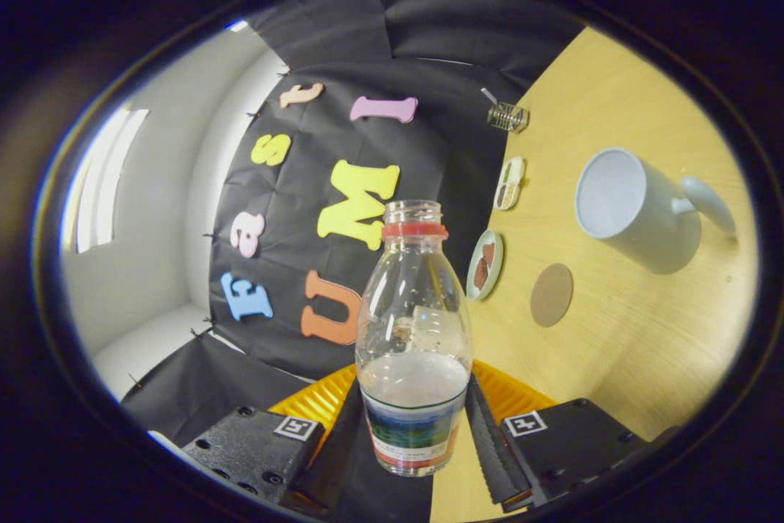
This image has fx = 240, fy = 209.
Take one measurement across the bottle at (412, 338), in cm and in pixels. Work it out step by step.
True size ≈ 5.2 cm
Edge pixels: (357, 338), (471, 338)
Size in the image = 471 - 357 = 114 px
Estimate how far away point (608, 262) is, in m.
0.185
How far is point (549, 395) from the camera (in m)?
0.203
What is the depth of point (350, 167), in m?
0.841
